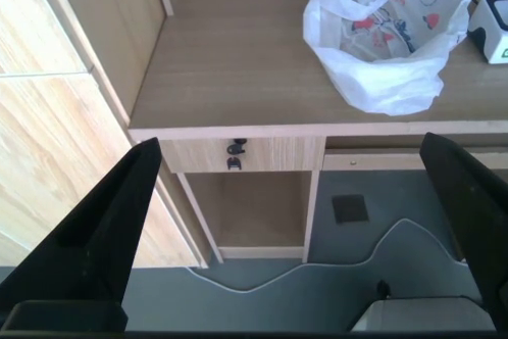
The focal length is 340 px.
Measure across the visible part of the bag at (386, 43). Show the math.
Physical span: about 23.1 cm
Opposite edges: (307, 43), (458, 43)
Apparent span = 458 - 307 = 151 px
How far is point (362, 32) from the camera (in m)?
0.643
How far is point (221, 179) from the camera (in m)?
1.047
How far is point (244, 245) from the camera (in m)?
0.988
